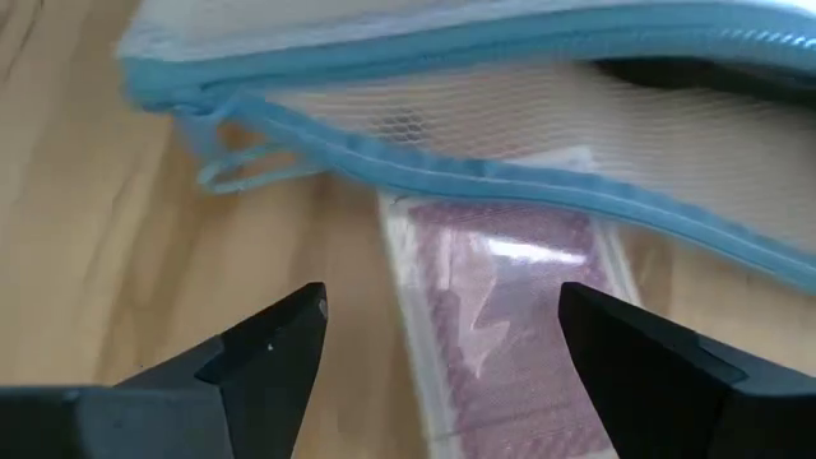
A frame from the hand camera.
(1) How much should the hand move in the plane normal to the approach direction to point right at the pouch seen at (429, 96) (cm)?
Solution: 0.3 centimetres left; 4.9 centimetres up
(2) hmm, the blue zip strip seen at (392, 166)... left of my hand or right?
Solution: left
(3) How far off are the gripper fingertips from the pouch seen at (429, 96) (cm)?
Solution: 7.1 centimetres
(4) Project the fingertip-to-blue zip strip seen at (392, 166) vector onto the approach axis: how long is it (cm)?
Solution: 2.2 centimetres
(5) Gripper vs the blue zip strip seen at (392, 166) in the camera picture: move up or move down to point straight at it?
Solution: up
